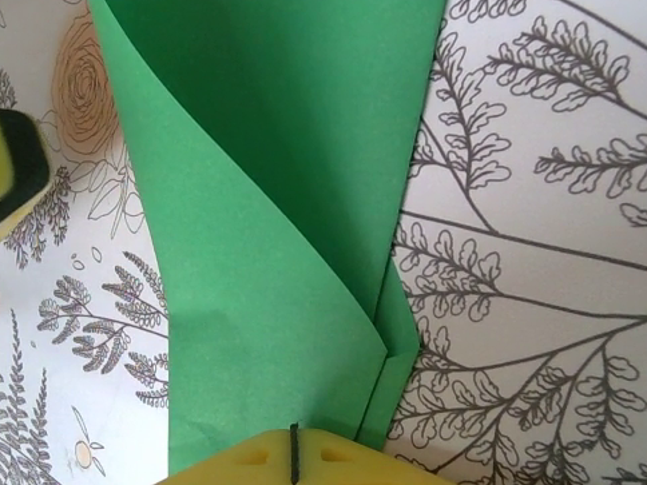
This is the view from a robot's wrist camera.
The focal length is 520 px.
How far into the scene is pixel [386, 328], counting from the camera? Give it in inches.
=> Looks like 3.3 inches.
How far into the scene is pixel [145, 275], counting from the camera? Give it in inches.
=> Approximately 4.9 inches.
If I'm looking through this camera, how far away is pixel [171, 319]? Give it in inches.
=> About 4.4 inches from the camera.
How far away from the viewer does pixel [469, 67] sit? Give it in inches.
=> Looks like 3.0 inches.
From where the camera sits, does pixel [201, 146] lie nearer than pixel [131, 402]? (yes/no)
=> Yes
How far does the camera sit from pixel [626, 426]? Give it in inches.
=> 2.6 inches.
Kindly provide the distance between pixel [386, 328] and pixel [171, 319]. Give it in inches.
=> ~2.1 inches
